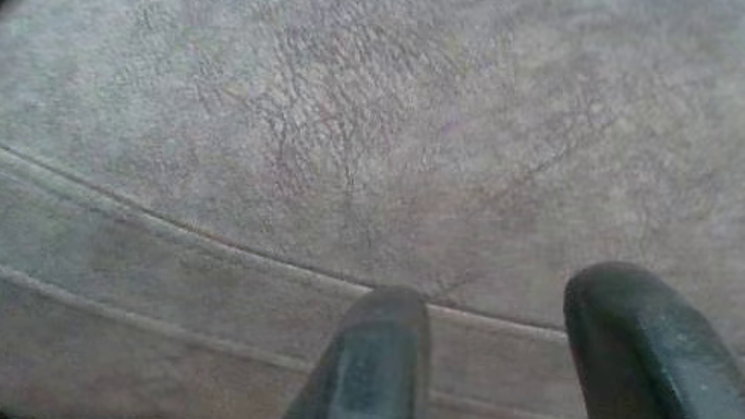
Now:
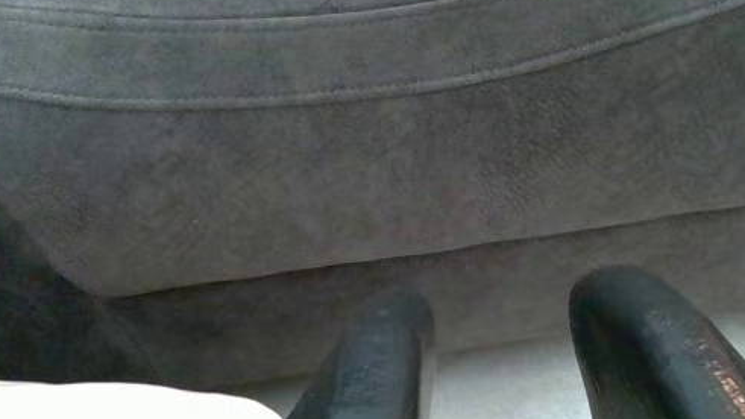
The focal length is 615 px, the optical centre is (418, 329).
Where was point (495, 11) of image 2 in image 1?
hidden
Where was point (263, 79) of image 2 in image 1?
[321, 347]
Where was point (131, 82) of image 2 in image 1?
[140, 297]
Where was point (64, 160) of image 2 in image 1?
[26, 343]
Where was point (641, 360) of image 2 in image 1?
on the gripper
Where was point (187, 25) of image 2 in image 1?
[240, 258]
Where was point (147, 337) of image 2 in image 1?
out of view
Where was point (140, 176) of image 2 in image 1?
[122, 388]
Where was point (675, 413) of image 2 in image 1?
on the gripper
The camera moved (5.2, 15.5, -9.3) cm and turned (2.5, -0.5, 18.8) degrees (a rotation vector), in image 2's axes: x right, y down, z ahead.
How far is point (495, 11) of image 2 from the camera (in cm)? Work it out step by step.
Same point in image 1: hidden, so can't triangulate
Estimated depth ~ 30.7 cm
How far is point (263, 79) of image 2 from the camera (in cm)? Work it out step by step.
Same point in image 1: (321, 347)
Lens distortion: small
Without the rotation = (321, 347) rotated by (-2.5, 0.5, -18.8) degrees = (341, 403)
Parallax in y = 403 - 79 = 324 px
Pixels from centre = 403 - 329 = 74 px
Depth = (focal length * move down - pixels from centre * move ahead) / parallax = (615 * 15.5 - 74 * (-9.3)) / 324 = (9532.5 - (-688.2)) / 324 = 10220.7 / 324 = 31.5 cm
